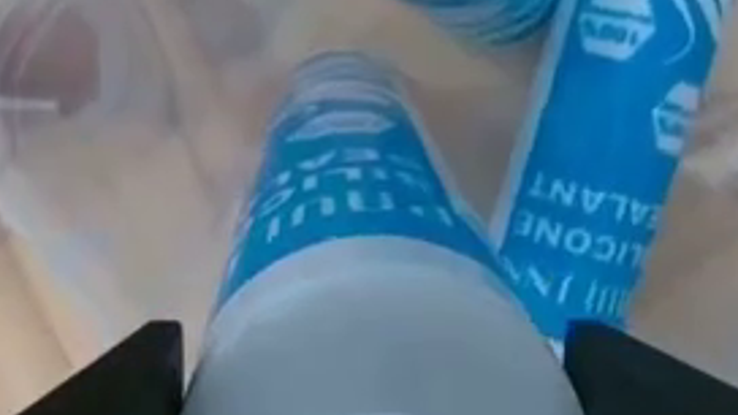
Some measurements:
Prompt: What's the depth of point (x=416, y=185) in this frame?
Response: 5 in.

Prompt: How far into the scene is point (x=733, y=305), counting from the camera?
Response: 12 in.

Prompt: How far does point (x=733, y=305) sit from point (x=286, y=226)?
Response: 8 in.

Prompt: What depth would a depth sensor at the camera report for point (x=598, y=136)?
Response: 10 in.

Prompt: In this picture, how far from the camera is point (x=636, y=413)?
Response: 3 in.

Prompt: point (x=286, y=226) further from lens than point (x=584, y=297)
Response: No.

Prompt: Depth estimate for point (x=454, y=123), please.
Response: 12 in.

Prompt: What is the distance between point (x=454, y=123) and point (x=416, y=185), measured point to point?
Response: 7 in.

